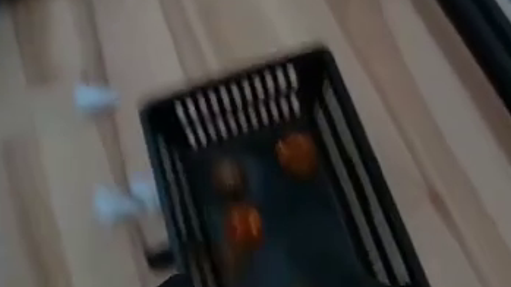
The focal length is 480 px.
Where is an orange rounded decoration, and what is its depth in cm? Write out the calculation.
Pixel: (297, 157)
Opposite edges: (296, 133), (296, 174)
Size in the image = 174 - 133 = 41 px
True size ≈ 2.6 cm
Distance = focal length · true size / size in the image = 480 · 2.6 / 41 = 30.4 cm
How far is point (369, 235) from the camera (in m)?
0.268
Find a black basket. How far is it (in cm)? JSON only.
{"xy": [330, 214], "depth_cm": 29.0}
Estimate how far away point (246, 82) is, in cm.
27.6
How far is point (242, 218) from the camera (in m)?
0.291
